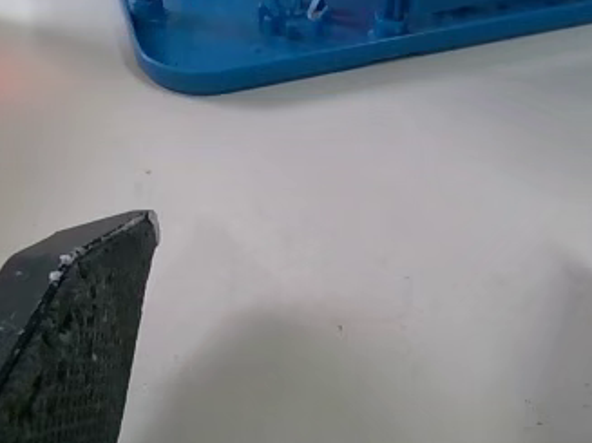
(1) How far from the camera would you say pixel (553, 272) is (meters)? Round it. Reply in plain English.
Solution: Relative to the camera, pixel (553, 272) sits at a depth of 0.12 meters.
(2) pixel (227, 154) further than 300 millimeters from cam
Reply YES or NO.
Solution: NO
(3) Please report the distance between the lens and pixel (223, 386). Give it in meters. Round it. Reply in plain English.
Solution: In this image, the depth of pixel (223, 386) is roughly 0.10 meters.
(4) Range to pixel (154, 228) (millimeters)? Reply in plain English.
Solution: The estimated depth of pixel (154, 228) from the camera is 105 millimeters.
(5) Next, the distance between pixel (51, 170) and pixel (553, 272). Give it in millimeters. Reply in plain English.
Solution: As the crow flies, pixel (51, 170) to pixel (553, 272) is 90 millimeters.
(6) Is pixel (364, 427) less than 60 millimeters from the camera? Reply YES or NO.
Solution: NO
